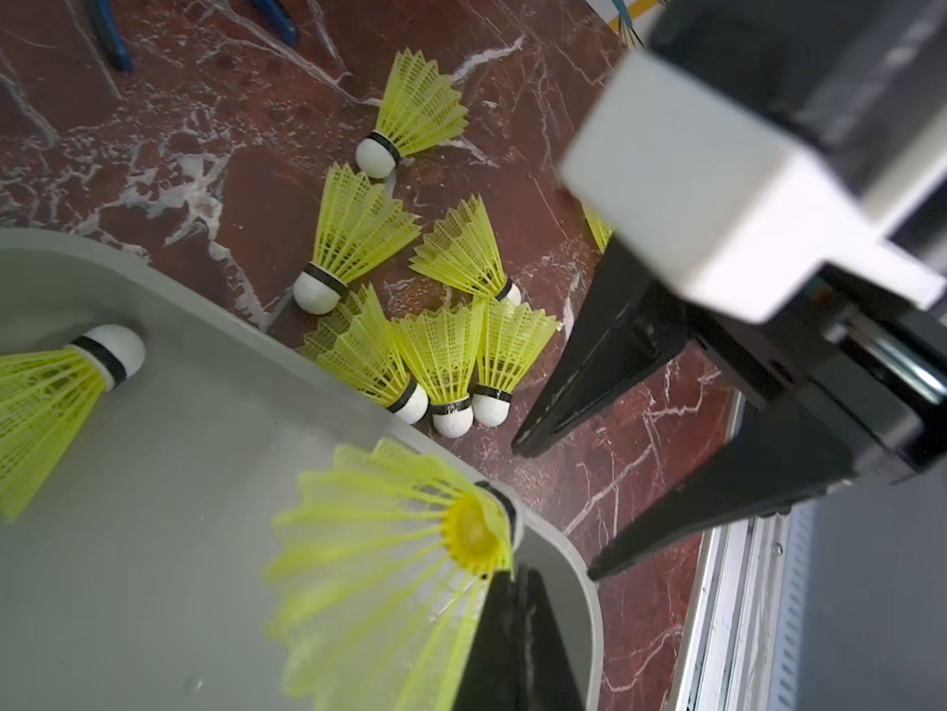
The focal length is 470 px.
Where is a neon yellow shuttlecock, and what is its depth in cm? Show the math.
Pixel: (420, 119)
Endpoints: (380, 108), (451, 138)
Size in pixels = sqrt((451 - 380)**2 + (138 - 108)**2) = 77 px
Real size ~ 5.2 cm
Depth = focal length * real size / size in pixels = 470 * 5.2 / 77 = 31.7 cm
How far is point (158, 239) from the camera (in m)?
0.260
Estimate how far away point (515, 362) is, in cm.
30.5
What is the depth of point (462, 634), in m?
0.107
